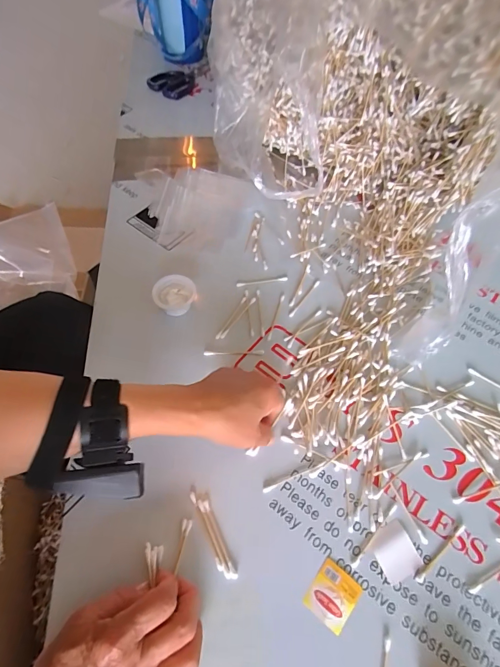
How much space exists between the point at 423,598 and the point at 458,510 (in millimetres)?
90

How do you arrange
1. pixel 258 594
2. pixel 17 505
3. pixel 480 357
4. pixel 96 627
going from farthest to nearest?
pixel 17 505, pixel 480 357, pixel 258 594, pixel 96 627

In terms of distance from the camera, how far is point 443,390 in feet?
1.413

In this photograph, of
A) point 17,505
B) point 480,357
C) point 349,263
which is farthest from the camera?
point 17,505

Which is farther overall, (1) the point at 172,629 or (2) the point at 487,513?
(2) the point at 487,513

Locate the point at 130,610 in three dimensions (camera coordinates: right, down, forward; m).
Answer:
(-0.093, 0.214, 0.281)

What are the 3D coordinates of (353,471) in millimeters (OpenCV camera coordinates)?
(110, 146, 385)

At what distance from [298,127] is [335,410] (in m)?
0.428

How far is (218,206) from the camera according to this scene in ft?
1.858

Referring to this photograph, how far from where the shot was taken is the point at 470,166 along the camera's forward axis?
0.475 metres

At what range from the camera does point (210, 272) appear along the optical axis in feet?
1.680

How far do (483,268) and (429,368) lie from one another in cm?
18.1

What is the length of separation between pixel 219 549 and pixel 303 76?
55.1 cm

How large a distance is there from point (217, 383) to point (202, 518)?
0.134 metres

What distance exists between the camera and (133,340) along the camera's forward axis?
452 millimetres

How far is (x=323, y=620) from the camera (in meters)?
0.318

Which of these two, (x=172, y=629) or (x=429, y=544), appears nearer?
(x=172, y=629)

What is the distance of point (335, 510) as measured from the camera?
36.6 centimetres

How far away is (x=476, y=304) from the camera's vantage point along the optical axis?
496mm

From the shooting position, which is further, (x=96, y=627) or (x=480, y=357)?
(x=480, y=357)

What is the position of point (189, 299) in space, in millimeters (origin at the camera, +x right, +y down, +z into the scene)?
(-77, -43, 460)

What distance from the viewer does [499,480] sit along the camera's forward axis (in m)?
0.379

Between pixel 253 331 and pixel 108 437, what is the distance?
0.743 feet
